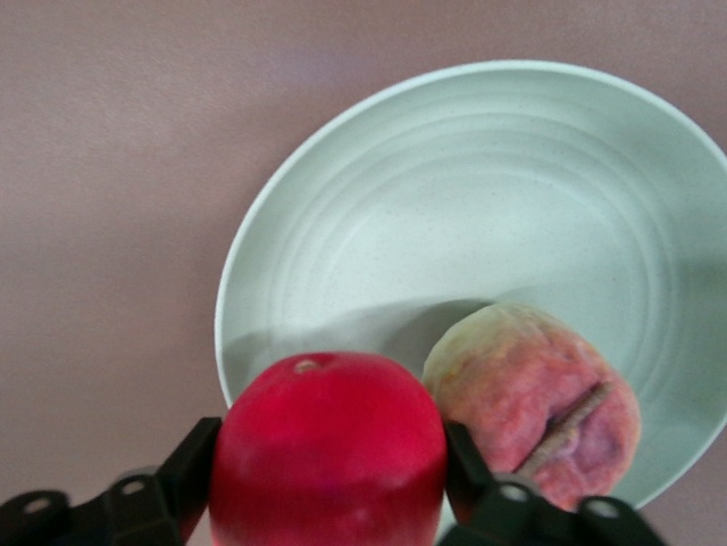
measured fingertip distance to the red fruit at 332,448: 5 centimetres.
